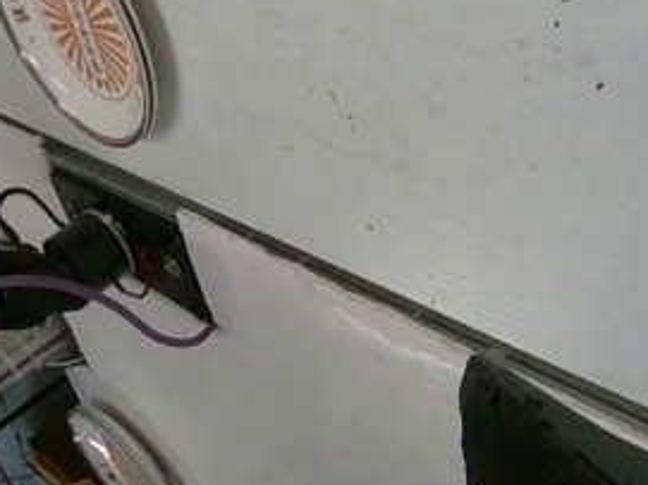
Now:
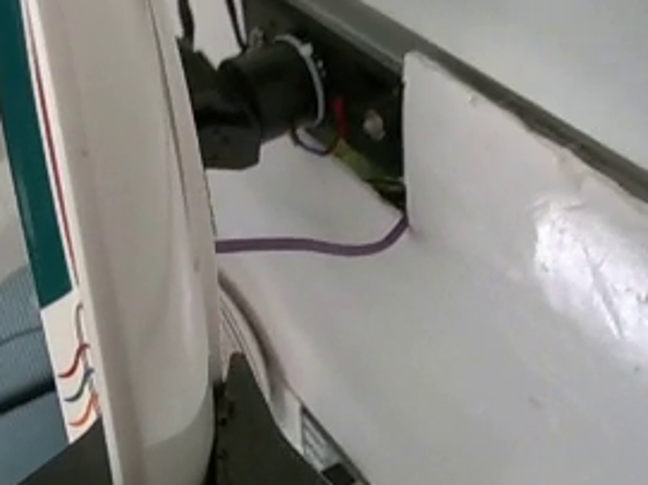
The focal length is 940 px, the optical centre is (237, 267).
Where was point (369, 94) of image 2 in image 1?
[161, 243]
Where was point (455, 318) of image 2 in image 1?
[276, 401]
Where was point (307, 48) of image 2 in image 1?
[107, 217]
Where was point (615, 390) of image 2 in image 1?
[388, 430]
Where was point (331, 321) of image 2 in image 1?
[197, 424]
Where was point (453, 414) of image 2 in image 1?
[302, 478]
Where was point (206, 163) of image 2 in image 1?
[47, 329]
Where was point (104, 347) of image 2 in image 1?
moved
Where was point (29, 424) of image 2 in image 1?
out of view
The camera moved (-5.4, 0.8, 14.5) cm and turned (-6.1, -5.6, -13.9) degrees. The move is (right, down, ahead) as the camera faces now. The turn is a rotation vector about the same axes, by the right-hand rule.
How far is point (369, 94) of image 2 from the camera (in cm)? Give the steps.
In image 1: (161, 243)
Lens distortion: small
Corrected for the turn = (161, 243) rotated by (6.1, 5.6, 13.9) degrees = (272, 137)
Parallax in x = 272 - 369 = -97 px
Pixels from centre = 272 - 237 = 35 px
Depth = (focal length × move right - pixels from centre × move ahead) / parallax = (940 × (-5.4) - 35 × 14.5) / (-97) = (-5076 - 507.5) / (-97) = -5583.5 / (-97) = 57.6 cm
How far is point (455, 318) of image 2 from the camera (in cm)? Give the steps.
In image 1: (276, 401)
Lens distortion: small
Corrected for the turn = (276, 401) rotated by (6.1, 5.6, 13.9) degrees = (346, 318)
Parallax in x = 346 - 455 = -109 px
Pixels from centre = 346 - 237 = 109 px
Depth = (focal length × move right - pixels from centre × move ahead) / parallax = (940 × (-5.4) - 109 × 14.5) / (-109) = (-5076 - 1580.5) / (-109) = -6656.5 / (-109) = 61.1 cm
